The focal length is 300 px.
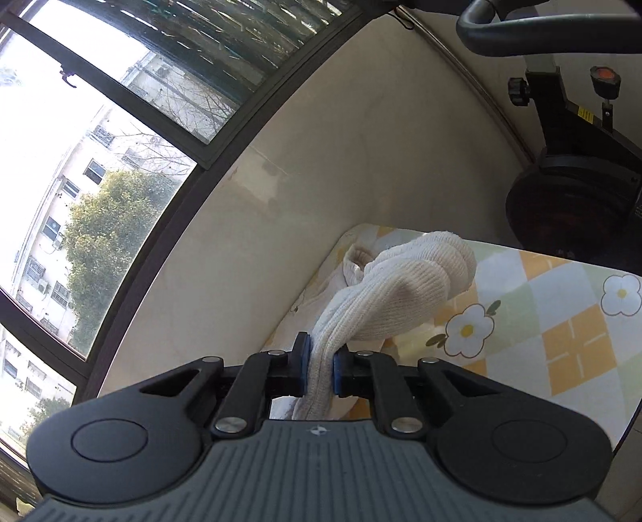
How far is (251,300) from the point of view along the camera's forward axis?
23.04 inches

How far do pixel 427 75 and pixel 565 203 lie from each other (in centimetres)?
46.2

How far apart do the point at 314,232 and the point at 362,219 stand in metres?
0.111

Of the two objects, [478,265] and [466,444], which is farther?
[478,265]

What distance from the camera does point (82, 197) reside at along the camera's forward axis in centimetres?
59.0

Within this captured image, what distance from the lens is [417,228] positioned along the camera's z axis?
2.237ft

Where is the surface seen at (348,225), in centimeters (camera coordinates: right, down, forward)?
(6.2, -8.4, 62.4)

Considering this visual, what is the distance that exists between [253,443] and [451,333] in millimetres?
246

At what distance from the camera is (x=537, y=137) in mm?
641

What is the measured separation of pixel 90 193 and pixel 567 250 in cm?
119.2

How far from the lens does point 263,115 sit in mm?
617

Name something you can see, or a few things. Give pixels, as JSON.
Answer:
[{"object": "pants", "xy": [401, 289]}, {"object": "exercise bike", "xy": [574, 169]}]

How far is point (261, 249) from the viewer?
57.3 cm

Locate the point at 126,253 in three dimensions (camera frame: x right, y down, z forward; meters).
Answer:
(-0.495, -0.029, 0.655)

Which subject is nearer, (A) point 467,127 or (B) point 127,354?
(B) point 127,354

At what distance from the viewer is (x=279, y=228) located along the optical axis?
57.7 centimetres

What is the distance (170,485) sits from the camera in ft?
0.117
